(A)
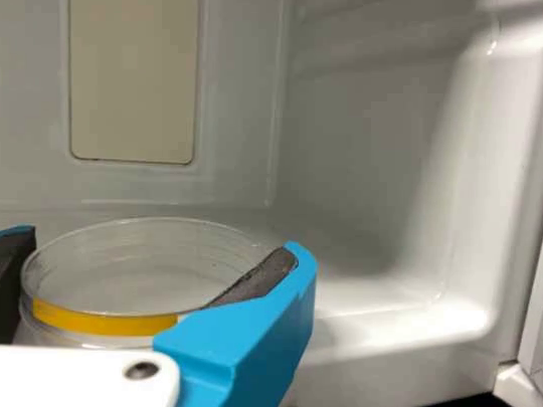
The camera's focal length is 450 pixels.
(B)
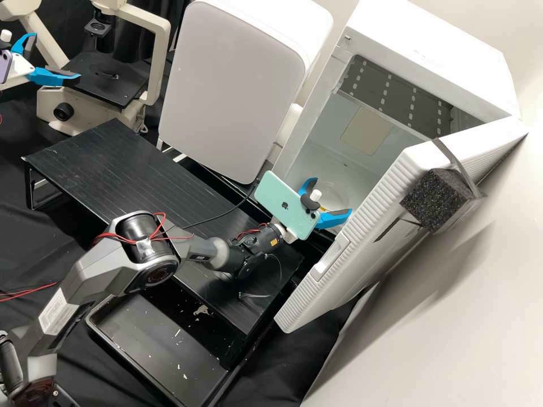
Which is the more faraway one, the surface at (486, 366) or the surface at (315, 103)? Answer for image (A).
The surface at (315, 103)
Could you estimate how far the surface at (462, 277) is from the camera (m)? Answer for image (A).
0.230 m
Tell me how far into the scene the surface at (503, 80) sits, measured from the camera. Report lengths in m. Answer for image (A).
0.211 m
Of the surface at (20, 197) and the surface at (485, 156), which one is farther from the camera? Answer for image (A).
The surface at (20, 197)
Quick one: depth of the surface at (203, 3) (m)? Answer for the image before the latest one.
0.413 m
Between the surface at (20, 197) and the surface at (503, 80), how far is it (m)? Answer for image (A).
0.372 m
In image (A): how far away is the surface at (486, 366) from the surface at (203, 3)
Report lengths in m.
0.364 m
